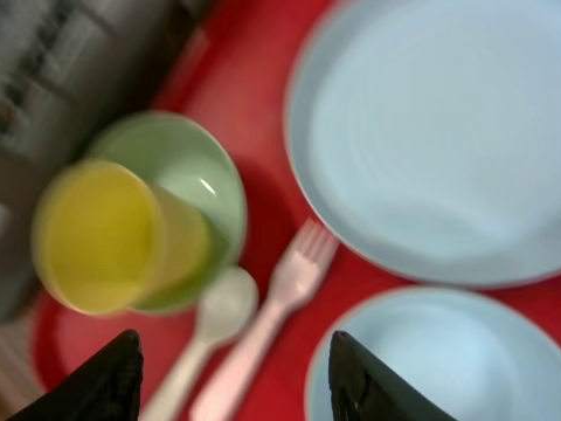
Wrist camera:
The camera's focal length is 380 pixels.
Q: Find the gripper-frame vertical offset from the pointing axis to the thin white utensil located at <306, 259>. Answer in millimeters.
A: You'd move 54 millimetres down.
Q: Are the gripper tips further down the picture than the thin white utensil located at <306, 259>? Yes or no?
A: Yes.
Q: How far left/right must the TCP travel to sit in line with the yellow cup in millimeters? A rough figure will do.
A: That's 71 millimetres left.
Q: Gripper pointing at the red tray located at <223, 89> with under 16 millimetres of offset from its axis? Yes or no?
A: no
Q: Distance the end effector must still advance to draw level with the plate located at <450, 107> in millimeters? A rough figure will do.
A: Estimated 153 millimetres.
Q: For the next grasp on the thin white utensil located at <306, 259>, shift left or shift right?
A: Right, I think.
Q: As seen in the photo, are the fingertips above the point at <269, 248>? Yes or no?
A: No.
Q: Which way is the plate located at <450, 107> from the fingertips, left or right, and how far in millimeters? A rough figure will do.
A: Probably 124 millimetres right.
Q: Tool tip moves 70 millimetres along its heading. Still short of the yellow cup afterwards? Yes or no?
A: yes
